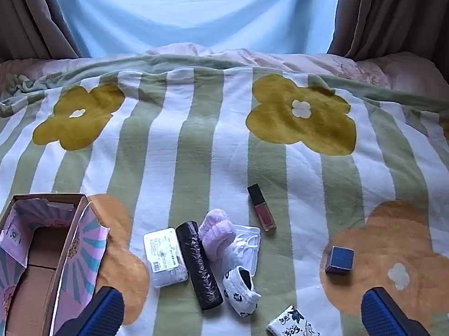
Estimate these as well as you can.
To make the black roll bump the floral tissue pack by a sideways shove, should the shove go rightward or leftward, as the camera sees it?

Rightward.

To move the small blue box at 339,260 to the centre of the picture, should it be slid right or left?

Left.

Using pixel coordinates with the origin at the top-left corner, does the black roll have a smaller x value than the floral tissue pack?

Yes.

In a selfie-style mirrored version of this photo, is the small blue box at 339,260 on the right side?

No.

